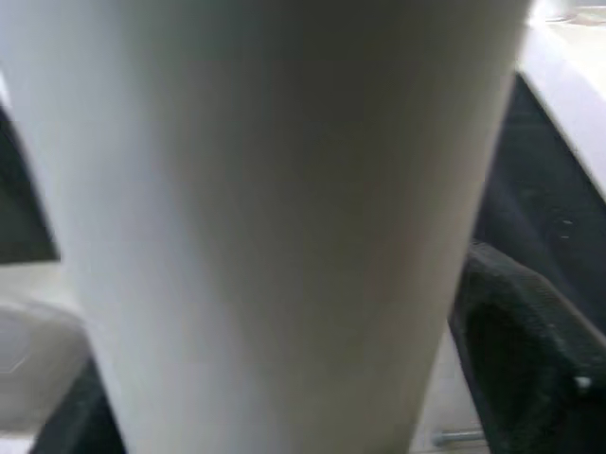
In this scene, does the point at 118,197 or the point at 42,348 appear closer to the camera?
the point at 118,197

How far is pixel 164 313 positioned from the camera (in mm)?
61

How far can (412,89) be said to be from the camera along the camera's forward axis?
4.8 cm

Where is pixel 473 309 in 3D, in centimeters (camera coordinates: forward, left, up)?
(7.5, -3.4, -1.7)

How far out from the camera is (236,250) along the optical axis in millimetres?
58

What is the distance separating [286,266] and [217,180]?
16 mm

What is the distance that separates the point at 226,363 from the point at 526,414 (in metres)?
0.050

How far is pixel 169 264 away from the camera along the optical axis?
0.059 m

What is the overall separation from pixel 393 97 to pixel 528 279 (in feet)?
0.143

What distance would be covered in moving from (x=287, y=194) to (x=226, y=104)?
0.014 m

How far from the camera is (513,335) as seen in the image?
0.212 feet

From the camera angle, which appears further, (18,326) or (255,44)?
(18,326)

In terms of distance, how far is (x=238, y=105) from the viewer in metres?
0.048

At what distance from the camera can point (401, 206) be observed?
0.059 m

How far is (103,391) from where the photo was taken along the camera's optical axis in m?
0.062

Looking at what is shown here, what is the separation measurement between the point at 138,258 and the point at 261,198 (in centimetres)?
2.1

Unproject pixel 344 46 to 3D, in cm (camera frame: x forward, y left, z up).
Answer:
(4.3, -0.5, 2.0)

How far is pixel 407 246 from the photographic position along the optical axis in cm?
6.5

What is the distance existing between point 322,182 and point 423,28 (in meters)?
0.023

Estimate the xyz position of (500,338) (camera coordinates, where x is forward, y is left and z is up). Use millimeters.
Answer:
(68, -35, -20)
